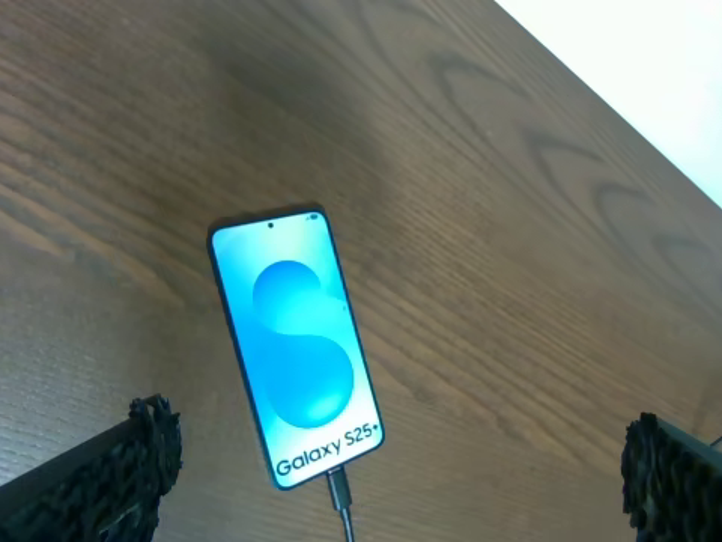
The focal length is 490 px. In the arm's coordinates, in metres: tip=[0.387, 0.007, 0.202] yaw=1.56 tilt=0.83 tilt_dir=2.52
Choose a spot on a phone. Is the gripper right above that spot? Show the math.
Phone: pixel (279, 271)
Where the gripper would land: (198, 391)
Offset right in the image ≈ 0.038 m
Offset up in the image ≈ 0.070 m
Image right, in the arm's axes = (cos(yaw), sin(yaw)) = (cos(1.56), sin(1.56)) = (0.011, 1.000)
Image up, in the arm's axes = (-sin(yaw), cos(yaw)) = (-1.000, 0.011)
Move = offset right × image right + offset up × image up = 0.038 × (0.011, 1.000) + 0.070 × (-1.000, 0.011) = (-0.070, 0.039) m
Target = tip + move = (0.387, 0.007) + (-0.070, 0.039) = (0.317, 0.046) m
Length of the move = √((-0.070)² + 0.039²) = 0.080 m
Lined up (within 0.02 m)? 0.080 ≥ 0.02, so no
